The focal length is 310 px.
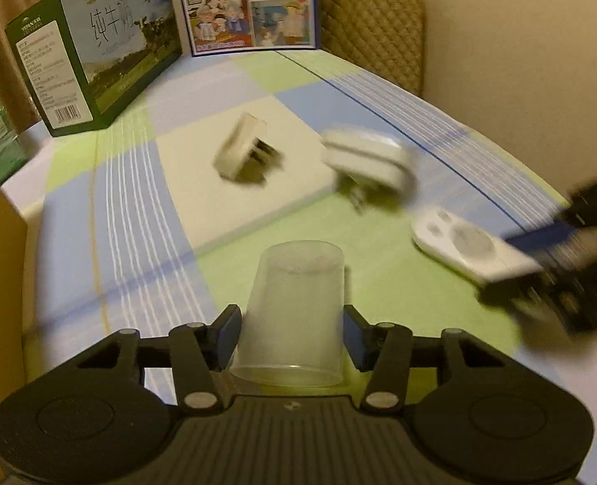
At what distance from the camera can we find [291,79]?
1.186ft

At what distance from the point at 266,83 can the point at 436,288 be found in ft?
1.041

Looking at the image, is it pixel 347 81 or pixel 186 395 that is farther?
pixel 347 81

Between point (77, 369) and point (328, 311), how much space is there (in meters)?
0.102

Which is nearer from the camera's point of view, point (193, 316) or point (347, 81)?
point (193, 316)

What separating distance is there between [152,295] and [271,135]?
18.2 cm

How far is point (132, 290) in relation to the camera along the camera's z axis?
0.604 ft

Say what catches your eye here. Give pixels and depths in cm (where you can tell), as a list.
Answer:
- checked cloth (133, 205): 23.2 cm
- upside-down clear cup (296, 304)

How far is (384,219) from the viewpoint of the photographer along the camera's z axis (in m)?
0.213

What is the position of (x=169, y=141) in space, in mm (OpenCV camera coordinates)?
(-132, -104, 287)

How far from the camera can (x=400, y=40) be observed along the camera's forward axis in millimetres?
607

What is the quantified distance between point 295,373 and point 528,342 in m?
0.148

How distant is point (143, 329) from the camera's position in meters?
0.167

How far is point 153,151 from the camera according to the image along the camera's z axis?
278 mm

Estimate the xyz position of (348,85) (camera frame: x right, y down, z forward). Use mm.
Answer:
(63, -192, 345)

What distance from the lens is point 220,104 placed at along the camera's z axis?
1.077 feet

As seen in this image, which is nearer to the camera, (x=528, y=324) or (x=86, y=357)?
(x=86, y=357)

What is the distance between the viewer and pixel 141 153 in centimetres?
27.9
